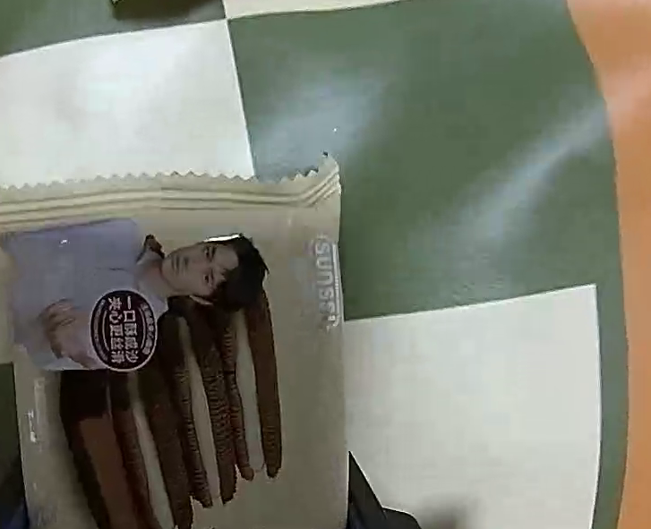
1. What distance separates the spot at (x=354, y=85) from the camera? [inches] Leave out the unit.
4.4
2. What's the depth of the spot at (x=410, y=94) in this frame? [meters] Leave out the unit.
0.112
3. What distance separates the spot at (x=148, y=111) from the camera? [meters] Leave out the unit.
0.102
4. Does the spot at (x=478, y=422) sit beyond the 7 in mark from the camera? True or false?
False.
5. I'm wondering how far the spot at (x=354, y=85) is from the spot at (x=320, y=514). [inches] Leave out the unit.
3.3
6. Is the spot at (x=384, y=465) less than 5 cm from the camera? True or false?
False.
